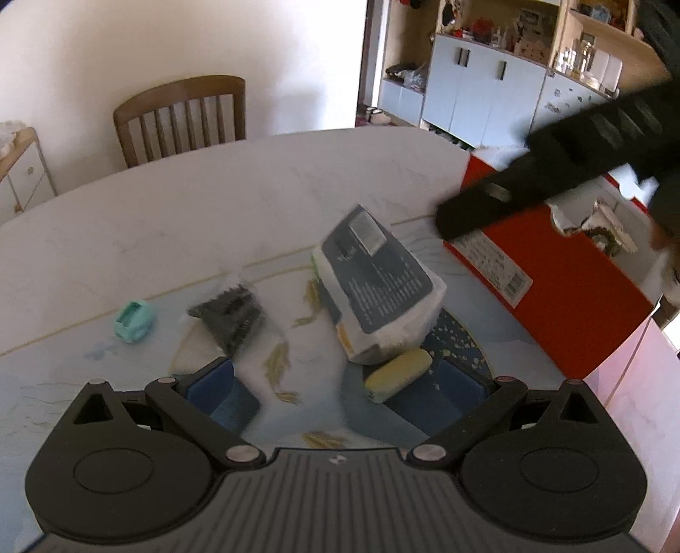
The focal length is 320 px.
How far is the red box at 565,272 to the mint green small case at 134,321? Roughly 13.5 inches
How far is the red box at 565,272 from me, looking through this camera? Roughly 8.1 inches
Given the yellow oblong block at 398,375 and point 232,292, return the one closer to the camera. The yellow oblong block at 398,375
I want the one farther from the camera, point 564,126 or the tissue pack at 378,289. The tissue pack at 378,289
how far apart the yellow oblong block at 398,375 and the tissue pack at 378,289 Roughly 2.4 inches
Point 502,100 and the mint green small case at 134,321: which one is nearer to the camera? The mint green small case at 134,321
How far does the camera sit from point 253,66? Roughly 36.1 inches
